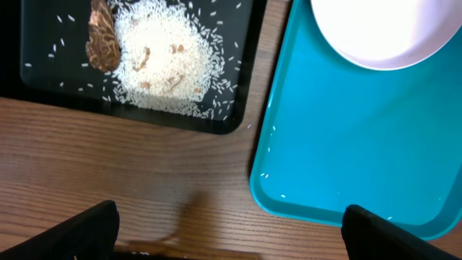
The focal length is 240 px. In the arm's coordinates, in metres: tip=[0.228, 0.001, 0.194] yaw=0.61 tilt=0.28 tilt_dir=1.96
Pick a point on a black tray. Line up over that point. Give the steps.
Black tray: at (29, 83)
Spot straight below the gripper: (221, 132)
Error right in the picture: about -0.222 m
Error up in the picture: about 0.053 m
Picture right, in the arm's axes = (cos(yaw), sin(yaw)) = (cos(0.61), sin(0.61)) = (0.820, 0.573)
Picture up, in the arm's axes = (-sin(yaw), cos(yaw)) = (-0.573, 0.820)
Move = error right * picture right + error up * picture up = -0.222 * (0.820, 0.573) + 0.053 * (-0.573, 0.820) = (-0.212, -0.084) m
New position = tip + move = (0.228, 0.001) + (-0.212, -0.084) = (0.016, -0.083) m
Length of the move = sqrt((-0.212)^2 + (-0.084)^2) = 0.228 m
Lined up before moving (within 0.02 m)? 0.228 >= 0.02, so no
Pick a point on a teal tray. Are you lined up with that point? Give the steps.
Teal tray: at (359, 144)
Spot straight below the gripper: (221, 132)
Error right in the picture: about 0.183 m
Error up in the picture: about -0.023 m
Picture right, in the arm's axes = (cos(yaw), sin(yaw)) = (cos(0.61), sin(0.61)) = (0.820, 0.573)
Picture up, in the arm's axes = (-sin(yaw), cos(yaw)) = (-0.573, 0.820)
Move = error right * picture right + error up * picture up = 0.183 * (0.820, 0.573) + (-0.023) * (-0.573, 0.820) = (0.163, 0.086) m
New position = tip + move = (0.228, 0.001) + (0.163, 0.086) = (0.391, 0.087) m
Length of the move = sqrt(0.163^2 + 0.086^2) = 0.184 m
Lined up (within 0.02 m)? 0.184 >= 0.02, so no
